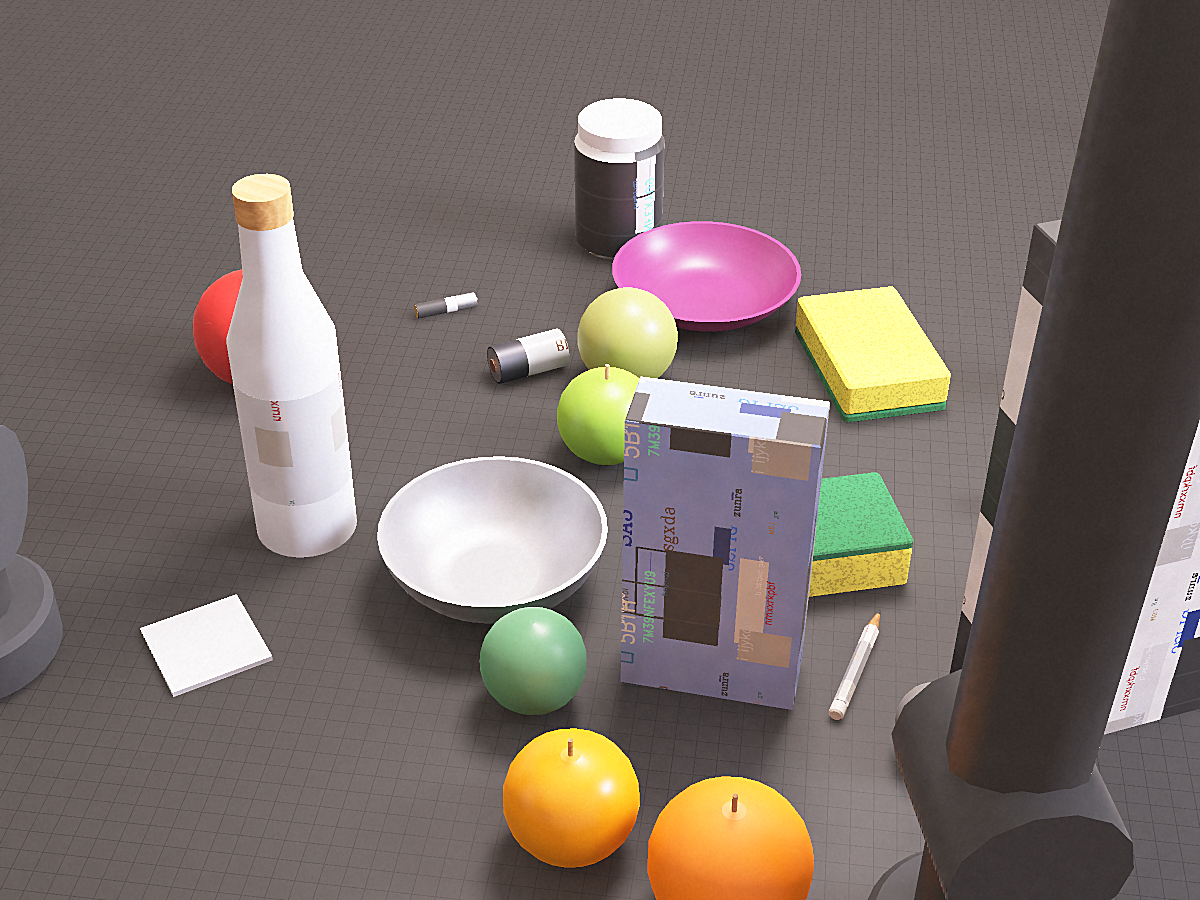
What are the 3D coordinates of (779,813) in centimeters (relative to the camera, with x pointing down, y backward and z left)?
(16.5, -76.1, -8.1)

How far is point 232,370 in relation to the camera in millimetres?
930

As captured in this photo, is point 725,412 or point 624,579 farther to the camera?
point 624,579

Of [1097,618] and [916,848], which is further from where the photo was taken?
[916,848]

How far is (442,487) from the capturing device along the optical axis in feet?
3.283

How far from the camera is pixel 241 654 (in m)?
0.927

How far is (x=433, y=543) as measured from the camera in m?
0.991

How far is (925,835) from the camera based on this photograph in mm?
688

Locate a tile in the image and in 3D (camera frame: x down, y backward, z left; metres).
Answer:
[205,645], at (0.108, -0.932, 0.219)

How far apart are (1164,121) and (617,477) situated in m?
0.606

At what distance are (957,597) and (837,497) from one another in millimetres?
90

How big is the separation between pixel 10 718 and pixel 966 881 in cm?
51.5

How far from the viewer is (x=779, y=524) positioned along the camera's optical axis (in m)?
0.823

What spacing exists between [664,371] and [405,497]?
22.1 centimetres

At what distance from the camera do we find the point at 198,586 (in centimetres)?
97.5

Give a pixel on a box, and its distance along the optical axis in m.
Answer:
[719,538], 0.837 m

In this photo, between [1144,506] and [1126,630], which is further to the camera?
[1126,630]

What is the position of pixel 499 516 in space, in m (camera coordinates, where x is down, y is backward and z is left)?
(0.040, -1.009, 0.060)

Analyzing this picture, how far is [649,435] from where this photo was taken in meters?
0.807
